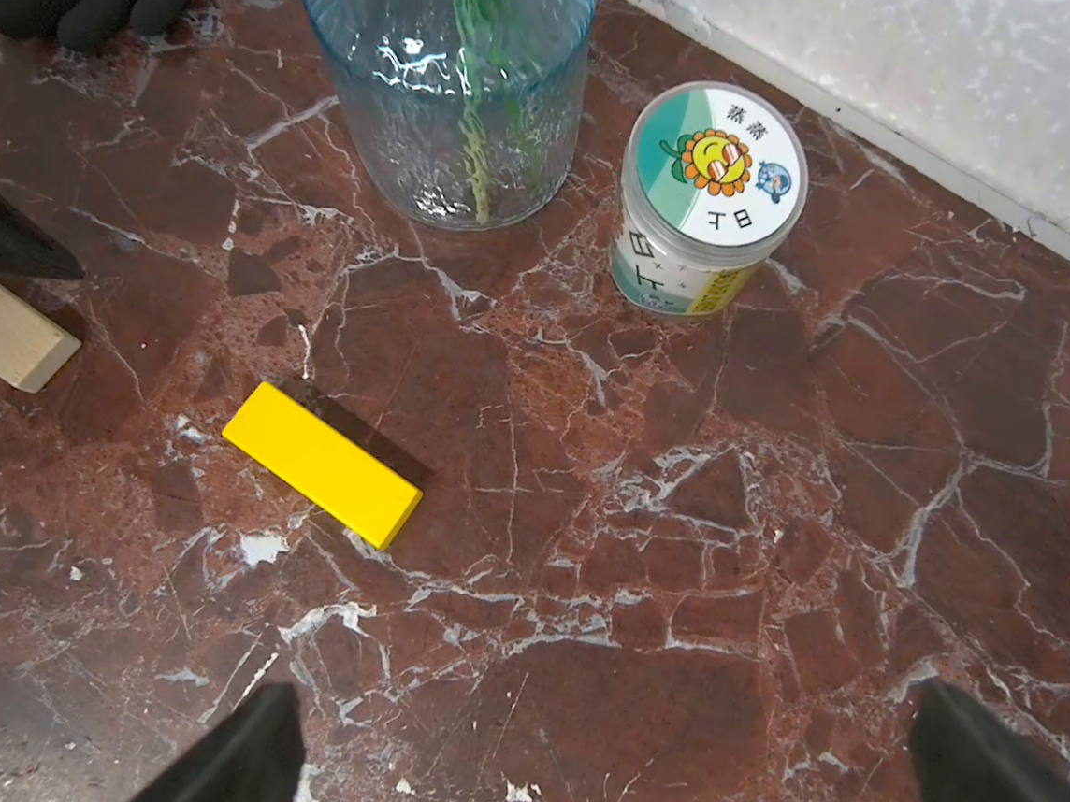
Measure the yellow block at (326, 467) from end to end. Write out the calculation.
Real size ≈ 9.2 cm
Opposite edges: (241, 407), (403, 522)
Size in the image = √((403 − 241)² + (522 − 407)²) = 199 px
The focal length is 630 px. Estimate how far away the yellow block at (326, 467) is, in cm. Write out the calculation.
Depth = focal length × real size ÷ size in the image = 630 × 9.2 ÷ 199 = 29.1 cm
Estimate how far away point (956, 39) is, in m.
0.368
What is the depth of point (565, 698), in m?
0.296
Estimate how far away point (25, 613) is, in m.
0.276
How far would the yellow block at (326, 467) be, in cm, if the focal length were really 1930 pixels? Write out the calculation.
Depth = focal length × real size ÷ size in the image = 1930 × 9.2 ÷ 199 = 89.2 cm
